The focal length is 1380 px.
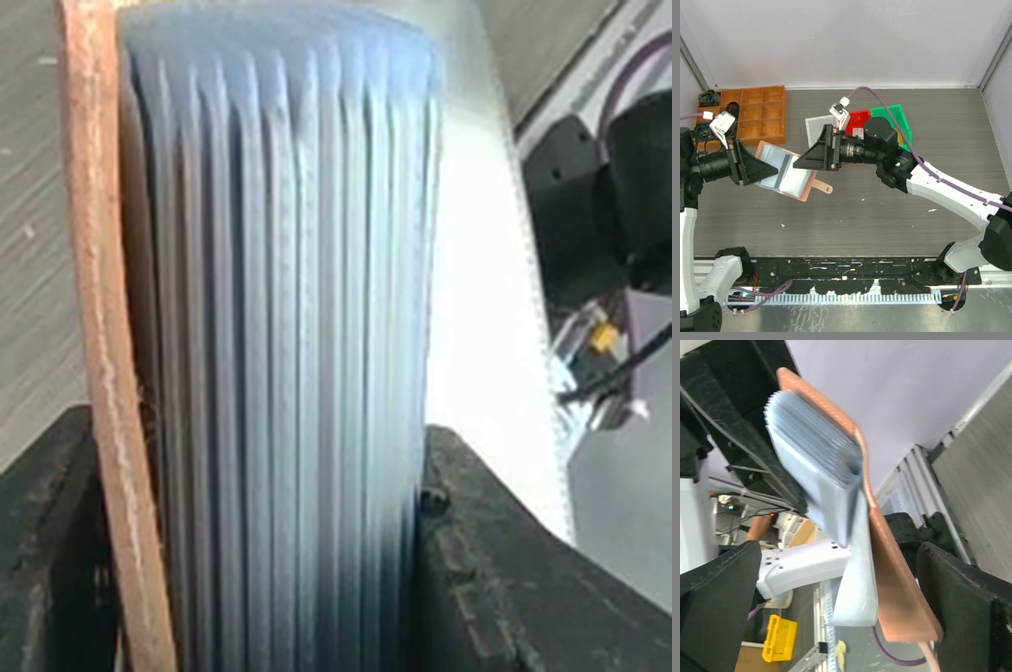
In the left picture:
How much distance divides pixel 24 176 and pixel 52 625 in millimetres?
447

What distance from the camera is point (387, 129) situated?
0.331 ft

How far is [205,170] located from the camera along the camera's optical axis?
9.7cm

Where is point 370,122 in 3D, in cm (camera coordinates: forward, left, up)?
(10.0, -0.2, 1.6)

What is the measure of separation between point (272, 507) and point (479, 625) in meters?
0.021

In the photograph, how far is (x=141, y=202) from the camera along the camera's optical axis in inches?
3.91

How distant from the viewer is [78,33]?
10.1 cm

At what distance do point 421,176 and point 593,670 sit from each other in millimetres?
41

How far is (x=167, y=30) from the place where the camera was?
10.0 centimetres

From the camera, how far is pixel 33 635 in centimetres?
9.4

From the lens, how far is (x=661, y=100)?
63.5 centimetres

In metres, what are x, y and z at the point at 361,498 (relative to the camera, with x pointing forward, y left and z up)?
(0.108, -0.002, -0.013)

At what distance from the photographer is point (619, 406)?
747mm

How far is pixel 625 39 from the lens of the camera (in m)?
0.861

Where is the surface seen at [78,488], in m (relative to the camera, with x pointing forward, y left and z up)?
(0.119, 0.022, -0.013)
